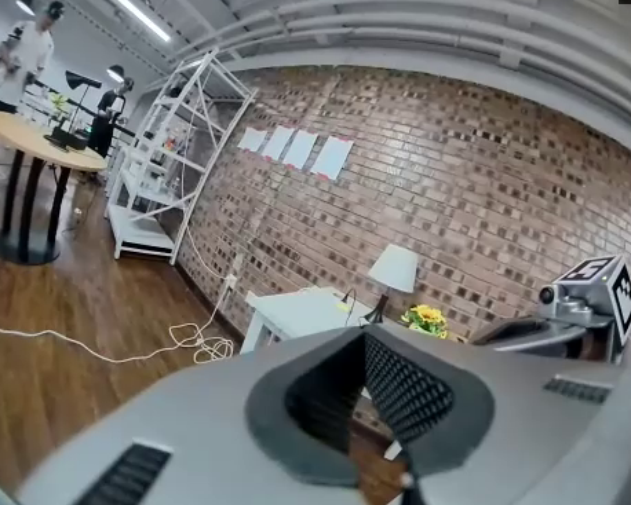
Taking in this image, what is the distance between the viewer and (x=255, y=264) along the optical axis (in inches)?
58.69

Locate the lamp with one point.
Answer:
(396, 271)

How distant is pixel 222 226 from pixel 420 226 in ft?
4.98

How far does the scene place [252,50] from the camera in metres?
2.07

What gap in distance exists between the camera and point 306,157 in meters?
1.38

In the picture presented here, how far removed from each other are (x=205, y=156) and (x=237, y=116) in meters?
0.56

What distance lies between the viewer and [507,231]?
76.7 cm

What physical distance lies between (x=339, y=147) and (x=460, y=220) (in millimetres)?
889

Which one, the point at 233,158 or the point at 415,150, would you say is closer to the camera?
the point at 415,150

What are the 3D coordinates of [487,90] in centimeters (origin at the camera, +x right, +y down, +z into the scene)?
(107.1, -104.0, 80.0)

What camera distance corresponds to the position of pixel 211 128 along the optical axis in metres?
1.71

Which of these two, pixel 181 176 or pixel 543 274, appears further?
pixel 181 176

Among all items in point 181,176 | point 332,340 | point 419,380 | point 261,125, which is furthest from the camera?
point 181,176

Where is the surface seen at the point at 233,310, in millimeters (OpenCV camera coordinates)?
(-617, 437, 1555)

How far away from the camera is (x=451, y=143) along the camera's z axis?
924 mm

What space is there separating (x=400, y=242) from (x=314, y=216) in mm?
552

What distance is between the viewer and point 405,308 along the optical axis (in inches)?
39.24

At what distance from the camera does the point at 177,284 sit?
1.79 meters
